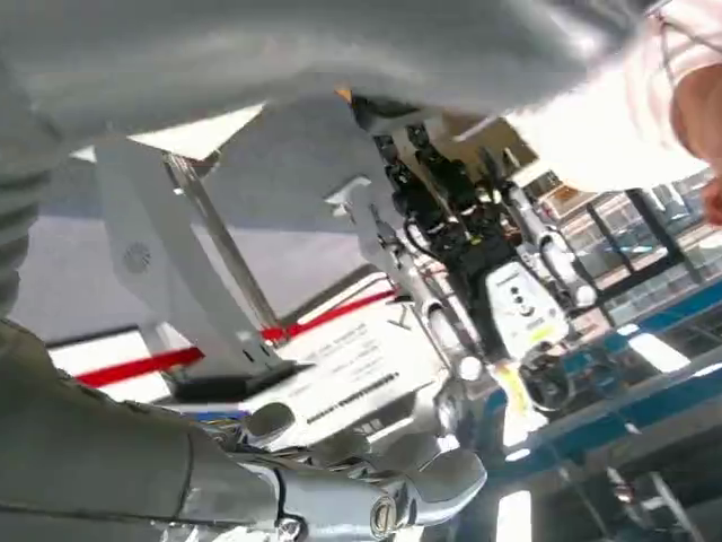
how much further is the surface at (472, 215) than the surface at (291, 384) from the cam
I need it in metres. 0.72m
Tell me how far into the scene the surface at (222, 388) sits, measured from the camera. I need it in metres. 1.43m
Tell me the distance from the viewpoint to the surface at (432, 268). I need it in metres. 2.21m
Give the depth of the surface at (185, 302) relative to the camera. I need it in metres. 1.38m
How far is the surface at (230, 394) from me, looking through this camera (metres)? 1.43m
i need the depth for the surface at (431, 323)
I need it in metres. 2.14m
